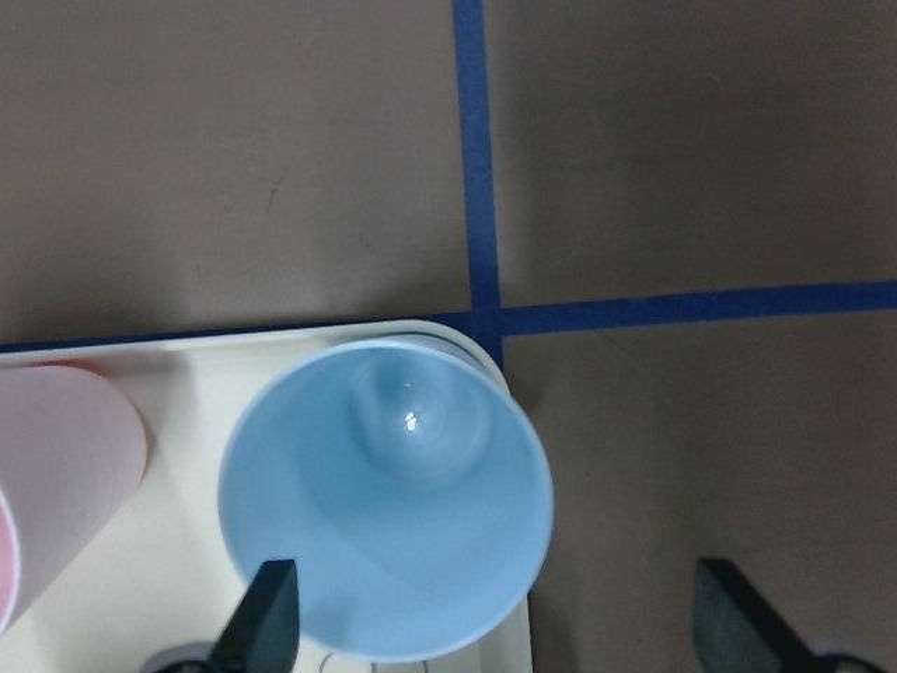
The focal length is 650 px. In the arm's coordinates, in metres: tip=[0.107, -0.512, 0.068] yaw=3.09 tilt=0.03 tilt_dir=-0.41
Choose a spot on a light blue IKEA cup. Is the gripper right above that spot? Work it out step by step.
Light blue IKEA cup: at (384, 466)
Going straight down, the gripper lands at: (502, 572)
Offset right in the picture ≈ -0.038 m
Offset up in the picture ≈ 0.006 m
Picture right, in the arm's axes = (cos(yaw), sin(yaw)) = (cos(3.09), sin(3.09)) = (-0.999, 0.052)
Picture up, in the arm's axes = (-sin(yaw), cos(yaw)) = (-0.052, -0.999)
Move = offset right * picture right + offset up * picture up = -0.038 * (-0.999, 0.052) + 0.006 * (-0.052, -0.999) = (0.038, -0.008) m
Goal = tip + move = (0.107, -0.512) + (0.038, -0.008) = (0.145, -0.520) m
Length of the move = sqrt(0.038^2 + (-0.008)^2) = 0.039 m
Lined up (within 0.02 m)? 0.039 >= 0.02, so no
